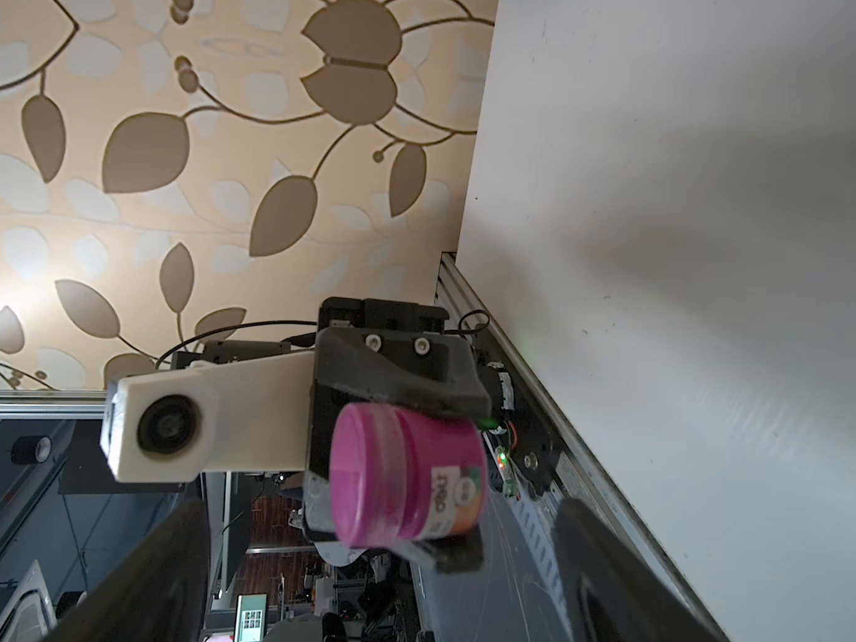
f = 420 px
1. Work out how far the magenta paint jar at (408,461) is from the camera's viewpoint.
Maybe 10.1 cm.
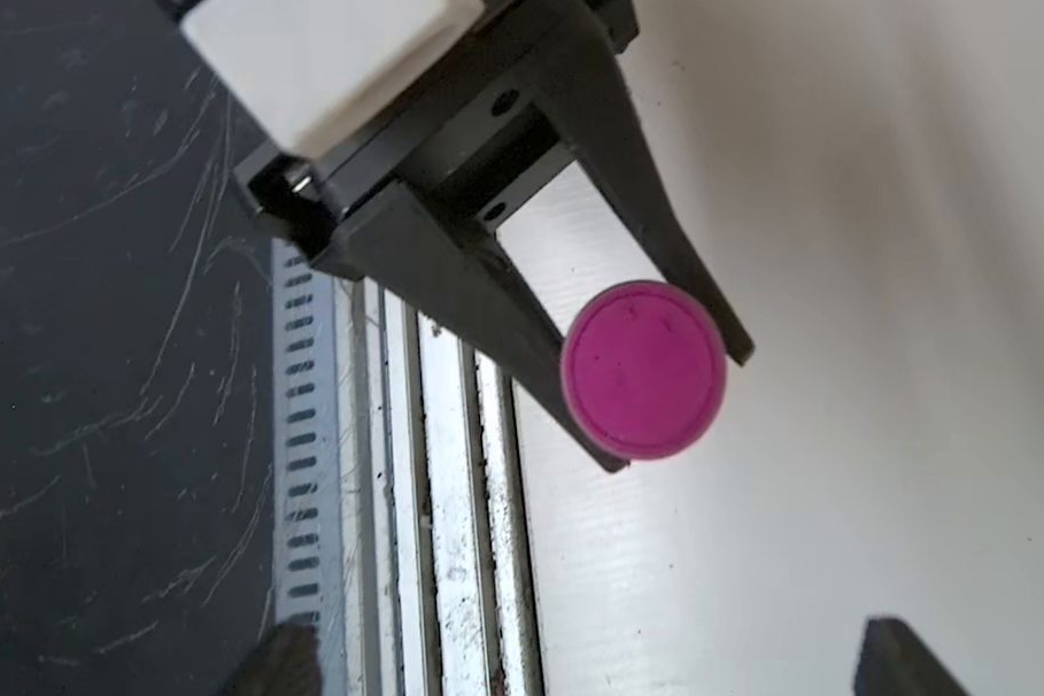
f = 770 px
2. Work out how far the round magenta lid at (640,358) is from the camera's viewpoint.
Maybe 15.3 cm.
